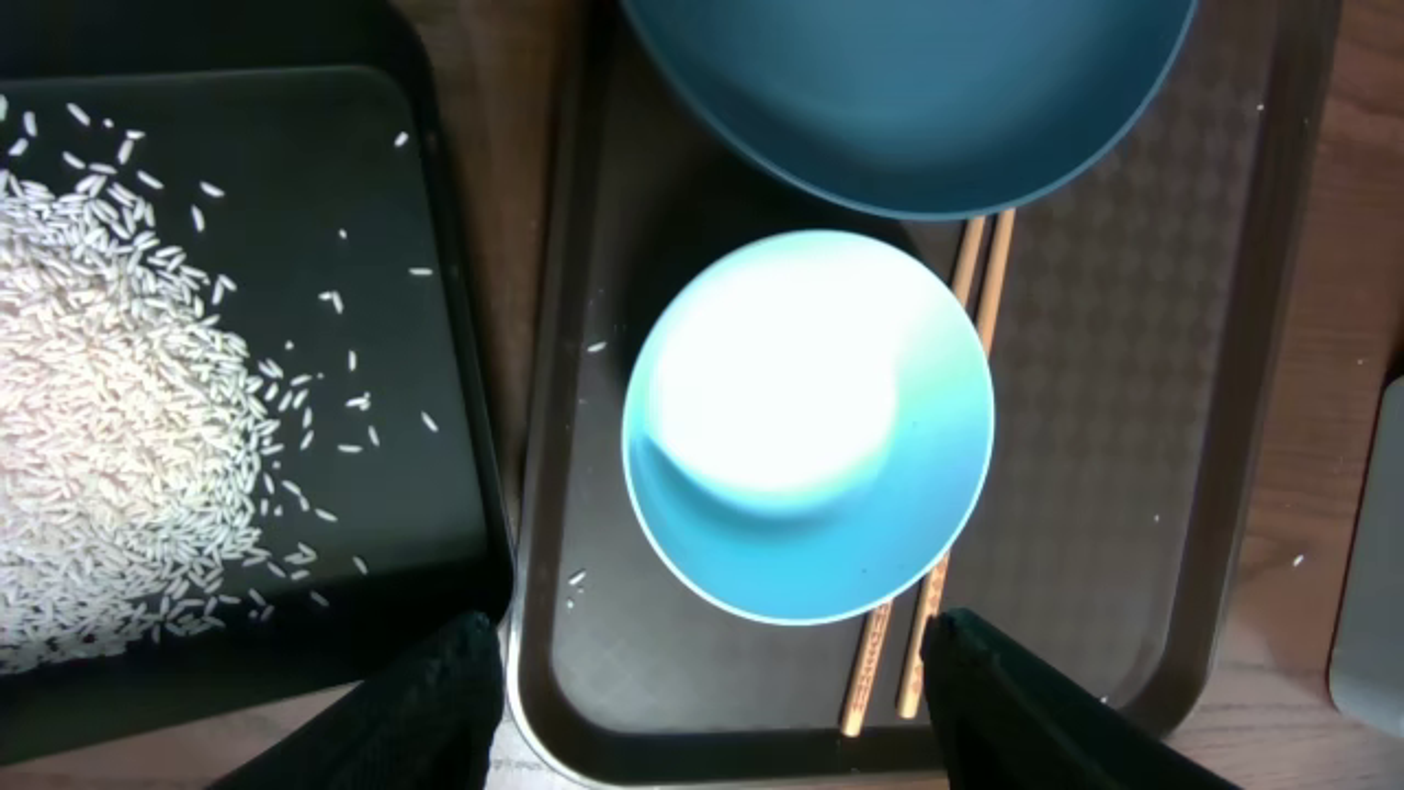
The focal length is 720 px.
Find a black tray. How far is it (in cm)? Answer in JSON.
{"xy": [270, 91], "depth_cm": 20.8}
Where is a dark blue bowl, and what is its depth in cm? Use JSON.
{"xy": [929, 108], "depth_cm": 25.4}
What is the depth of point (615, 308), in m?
0.241
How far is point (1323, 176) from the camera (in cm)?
31.3
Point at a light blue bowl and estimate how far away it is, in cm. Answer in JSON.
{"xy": [806, 437], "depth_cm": 26.1}
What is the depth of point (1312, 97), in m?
0.301
